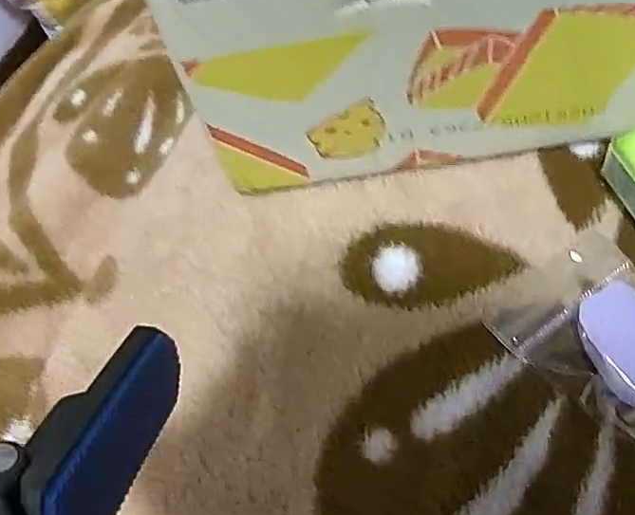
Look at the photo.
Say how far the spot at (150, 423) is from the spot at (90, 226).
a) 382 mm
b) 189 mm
b) 189 mm
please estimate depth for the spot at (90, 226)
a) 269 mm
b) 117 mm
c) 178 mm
a) 269 mm
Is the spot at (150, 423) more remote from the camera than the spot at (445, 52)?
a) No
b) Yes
a) No
